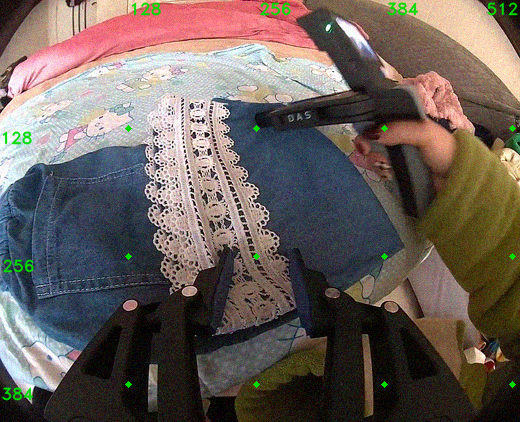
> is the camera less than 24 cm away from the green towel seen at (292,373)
yes
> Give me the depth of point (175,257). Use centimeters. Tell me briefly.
Its depth is about 11.1 cm.
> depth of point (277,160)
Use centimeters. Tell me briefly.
Estimated at 17.2 cm.
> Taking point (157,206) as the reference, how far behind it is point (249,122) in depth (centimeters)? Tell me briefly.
The gap is 7.1 cm.
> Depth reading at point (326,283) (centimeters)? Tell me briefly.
The depth is 8.5 cm.
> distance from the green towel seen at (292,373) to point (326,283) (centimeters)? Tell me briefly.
Estimated: 8.3 cm.
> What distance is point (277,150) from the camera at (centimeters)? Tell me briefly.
That's 17.8 cm.
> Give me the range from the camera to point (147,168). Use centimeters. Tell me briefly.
Estimated at 13.8 cm.
